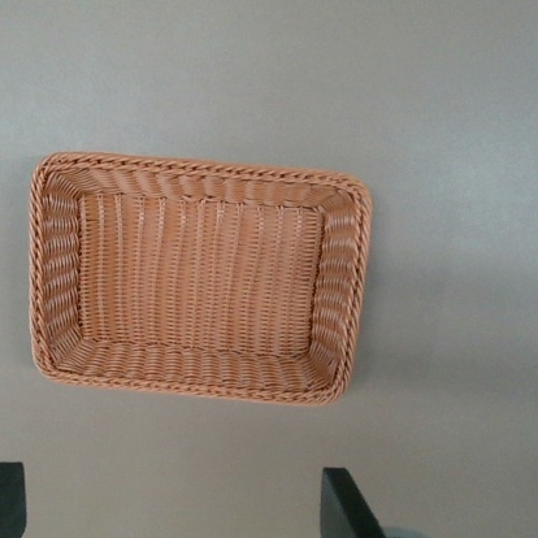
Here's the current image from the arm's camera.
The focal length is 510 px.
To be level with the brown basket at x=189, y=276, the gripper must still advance 17 in.
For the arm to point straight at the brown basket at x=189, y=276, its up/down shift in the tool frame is 2 in up.
